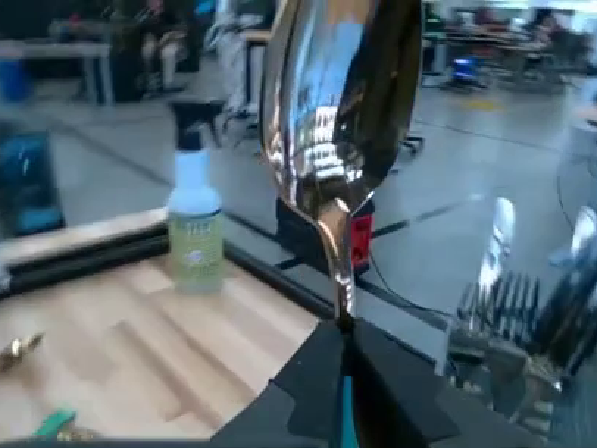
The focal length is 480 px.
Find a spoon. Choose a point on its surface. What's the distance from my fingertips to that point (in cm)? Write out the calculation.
Where the fingertips would meet: at (348, 343), depth ≈ 10.9 cm
Spoon: at (344, 44), depth ≈ 9.7 cm
Forward = object depth - fingertip depth = 9.7 - 10.9 = -1.2 cm
Right of the fingertips ≈ -0.2 cm
Down from the fingertips ≈ -6.3 cm
Straight-line distance = √(forward² + right² + down²) = √((-1.2)² + (-0.2)² + (-6.3)²) = 6.4 cm
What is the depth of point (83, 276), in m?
0.674
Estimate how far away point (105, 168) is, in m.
3.526
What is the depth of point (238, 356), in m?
0.532
